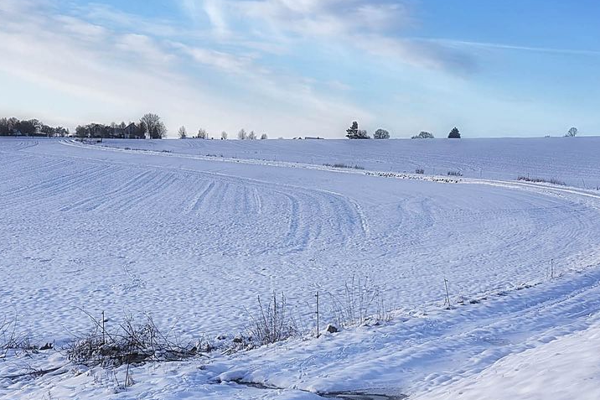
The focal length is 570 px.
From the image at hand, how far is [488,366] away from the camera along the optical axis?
832 centimetres

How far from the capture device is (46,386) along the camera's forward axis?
8172 mm

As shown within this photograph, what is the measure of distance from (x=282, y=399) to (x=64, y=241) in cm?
2071

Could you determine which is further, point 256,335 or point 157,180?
point 157,180

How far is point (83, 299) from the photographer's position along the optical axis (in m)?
15.9

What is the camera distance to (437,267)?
64.6ft

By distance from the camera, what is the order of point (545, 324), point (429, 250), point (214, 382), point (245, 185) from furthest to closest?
point (245, 185) > point (429, 250) > point (545, 324) > point (214, 382)

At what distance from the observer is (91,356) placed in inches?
366

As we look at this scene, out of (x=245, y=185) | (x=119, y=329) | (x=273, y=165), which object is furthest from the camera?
(x=273, y=165)

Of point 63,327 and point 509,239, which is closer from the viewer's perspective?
point 63,327

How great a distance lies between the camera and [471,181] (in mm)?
51537

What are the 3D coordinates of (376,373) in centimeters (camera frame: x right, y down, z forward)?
(113, 256, 827)

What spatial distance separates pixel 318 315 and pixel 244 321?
1.74 metres

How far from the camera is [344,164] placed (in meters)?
69.3

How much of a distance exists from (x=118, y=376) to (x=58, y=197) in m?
33.3

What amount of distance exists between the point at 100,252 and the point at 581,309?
59.0ft

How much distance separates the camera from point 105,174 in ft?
170

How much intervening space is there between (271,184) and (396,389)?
40.8 m

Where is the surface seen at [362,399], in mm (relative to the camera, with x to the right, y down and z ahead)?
(826, 2642, 7411)

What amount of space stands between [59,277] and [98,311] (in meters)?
5.03

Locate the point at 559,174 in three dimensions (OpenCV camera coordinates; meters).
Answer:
(28.99, -2.89, 62.77)

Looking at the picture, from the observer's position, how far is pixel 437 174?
61.0 meters
